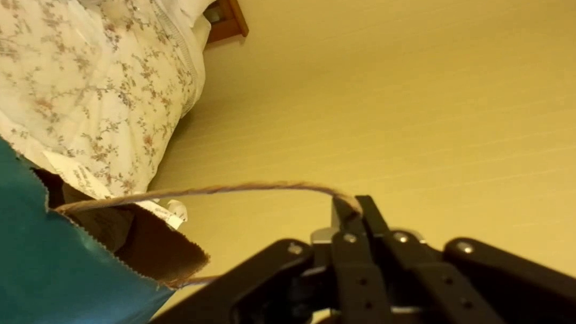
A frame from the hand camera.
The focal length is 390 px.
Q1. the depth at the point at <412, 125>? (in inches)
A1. Somewhere near 48.6in.

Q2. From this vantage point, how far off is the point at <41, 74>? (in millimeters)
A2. It's roughly 811mm from the lens.

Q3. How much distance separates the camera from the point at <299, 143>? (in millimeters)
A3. It's about 1346mm away.

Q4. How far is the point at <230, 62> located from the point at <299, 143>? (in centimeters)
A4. Roughly 67.1cm.

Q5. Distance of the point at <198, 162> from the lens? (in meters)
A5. That's 1.446m.

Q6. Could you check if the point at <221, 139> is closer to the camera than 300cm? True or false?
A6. True.

